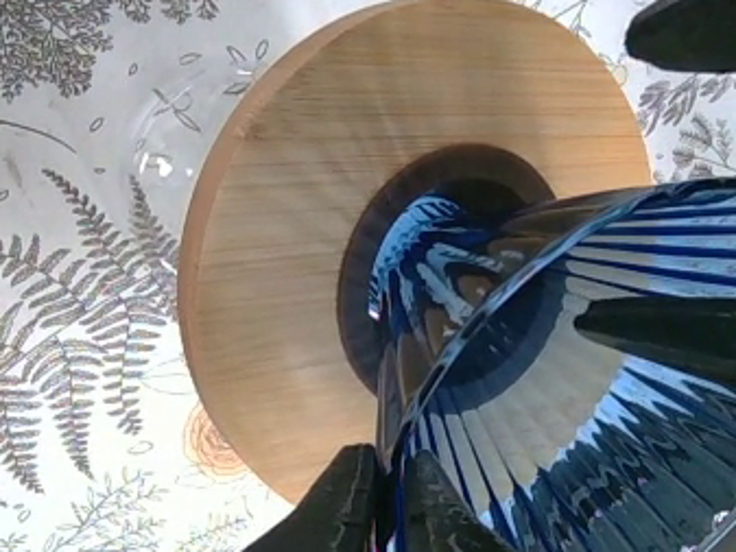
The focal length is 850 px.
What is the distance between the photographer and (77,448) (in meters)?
0.305

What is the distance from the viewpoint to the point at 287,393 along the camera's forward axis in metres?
0.172

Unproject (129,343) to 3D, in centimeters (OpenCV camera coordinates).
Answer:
(-8.5, 2.5, 30.6)

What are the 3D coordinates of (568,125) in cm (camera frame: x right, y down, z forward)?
(4.5, -3.3, 19.3)

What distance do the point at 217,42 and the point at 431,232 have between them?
153mm

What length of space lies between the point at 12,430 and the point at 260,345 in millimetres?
166

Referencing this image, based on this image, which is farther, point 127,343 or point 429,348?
point 127,343

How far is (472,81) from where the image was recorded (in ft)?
0.581

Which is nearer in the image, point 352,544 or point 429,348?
point 352,544

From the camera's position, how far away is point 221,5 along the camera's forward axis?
29.6 centimetres

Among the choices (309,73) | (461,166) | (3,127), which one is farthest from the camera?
(3,127)

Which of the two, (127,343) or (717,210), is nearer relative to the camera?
(717,210)

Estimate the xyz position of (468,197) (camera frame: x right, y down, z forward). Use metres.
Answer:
(0.022, -0.016, 0.184)

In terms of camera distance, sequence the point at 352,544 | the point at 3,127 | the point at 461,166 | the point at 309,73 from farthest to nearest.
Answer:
the point at 3,127
the point at 461,166
the point at 309,73
the point at 352,544

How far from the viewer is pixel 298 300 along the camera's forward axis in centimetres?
16.9

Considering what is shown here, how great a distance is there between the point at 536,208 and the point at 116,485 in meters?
0.221

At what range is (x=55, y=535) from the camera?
0.308m

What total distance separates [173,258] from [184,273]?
0.147m

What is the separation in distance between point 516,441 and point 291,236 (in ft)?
0.225

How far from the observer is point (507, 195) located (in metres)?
0.189

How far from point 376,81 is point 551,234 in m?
0.053

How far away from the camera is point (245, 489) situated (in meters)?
0.343

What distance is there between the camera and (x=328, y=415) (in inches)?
7.03
